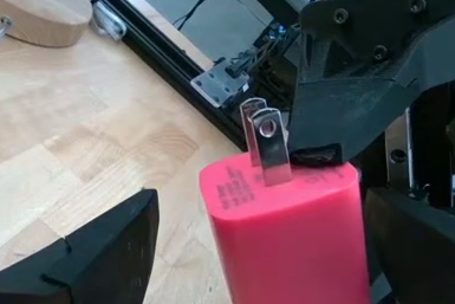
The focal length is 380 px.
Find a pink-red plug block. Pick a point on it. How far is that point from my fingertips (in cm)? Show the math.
Where the fingertips would meet: pixel (260, 201), depth ≈ 11.0 cm
Pink-red plug block: pixel (287, 243), depth ≈ 8.2 cm
Forward = object depth − fingertip depth = 8.2 − 11.0 = -2.8 cm
Right of the fingertips ≈ 0.3 cm
Down from the fingertips ≈ 0.4 cm
Total distance = √(forward² + right² + down²) = √((-2.8)² + 0.3² + 0.4²) = 2.8 cm
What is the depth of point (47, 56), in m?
0.38
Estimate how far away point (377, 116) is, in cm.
9.8
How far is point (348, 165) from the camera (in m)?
0.09
